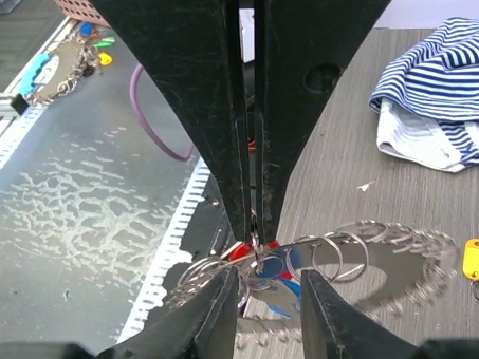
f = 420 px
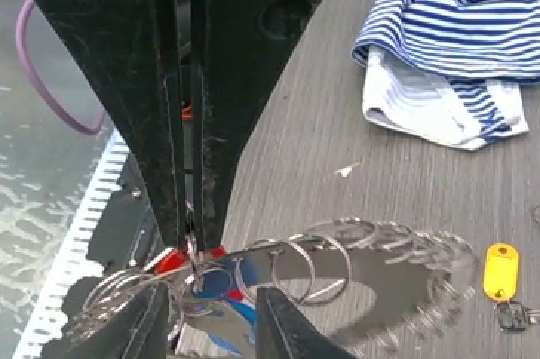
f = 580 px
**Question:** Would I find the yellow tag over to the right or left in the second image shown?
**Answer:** right

